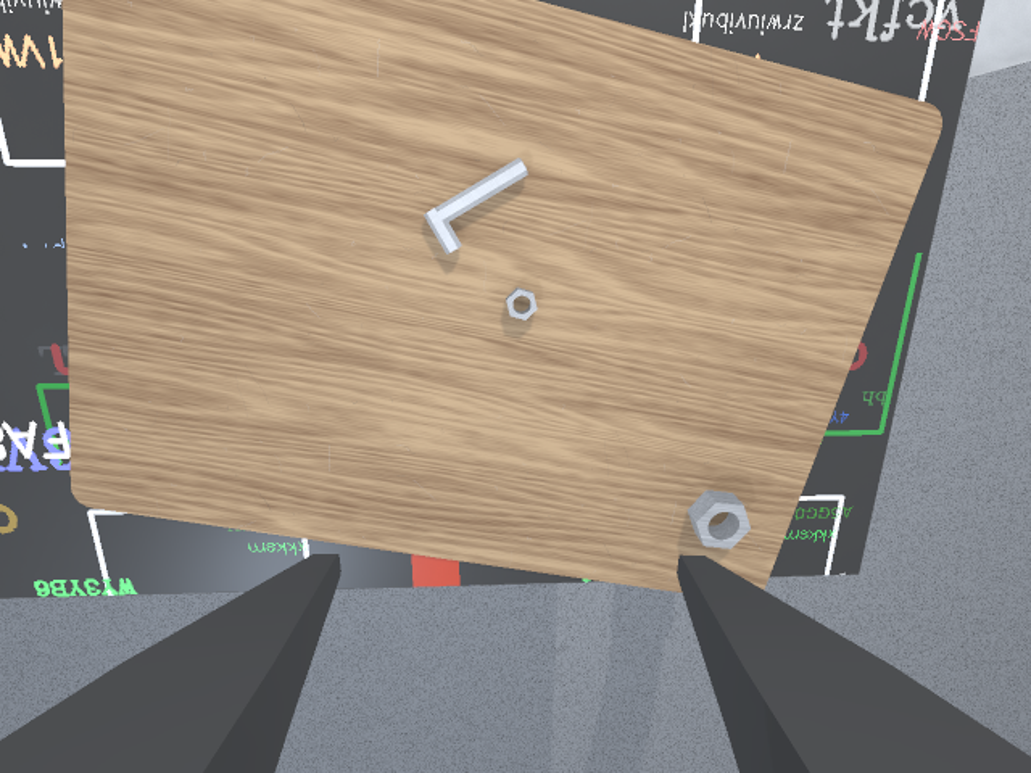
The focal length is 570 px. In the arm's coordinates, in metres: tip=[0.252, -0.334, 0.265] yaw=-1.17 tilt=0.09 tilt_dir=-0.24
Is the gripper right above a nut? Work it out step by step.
Nut: pixel (521, 313)
Going straight down, the gripper lands at: (488, 307)
Error right in the image ≈ 0.019 m
Error up in the image ≈ -0.002 m
Image right, in the arm's axes = (cos(yaw), sin(yaw)) = (cos(-1.17), sin(-1.17)) = (0.390, -0.921)
Image up, in the arm's axes = (-sin(yaw), cos(yaw)) = (0.921, 0.390)
Move = error right × image right + error up × image up = 0.019 × (0.390, -0.921) + (-0.002) × (0.921, 0.390) = (0.006, -0.018) m
Goal = tip + move = (0.252, -0.334) + (0.006, -0.018) = (0.258, -0.352) m
Distance to move = √(0.006² + (-0.018)²) = 0.019 m
Lined up (within 0.02 m)? 0.019 < 0.02, so yes
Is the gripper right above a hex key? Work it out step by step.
Hex key: pixel (471, 200)
Going straight down, the gripper lands at: (488, 307)
Error right in the image ≈ -0.009 m
Error up in the image ≈ 0.059 m
Image right, in the arm's axes = (cos(yaw), sin(yaw)) = (cos(-1.17), sin(-1.17)) = (0.390, -0.921)
Image up, in the arm's axes = (-sin(yaw), cos(yaw)) = (0.921, 0.390)
Move = error right × image right + error up × image up = -0.009 × (0.390, -0.921) + 0.059 × (0.921, 0.390) = (0.051, 0.031) m
Goal = tip + move = (0.252, -0.334) + (0.051, 0.031) = (0.303, -0.303) m
Distance to move = √(0.051² + 0.031²) = 0.060 m
Lined up (within 0.02 m)? 0.060 ≥ 0.02, so no
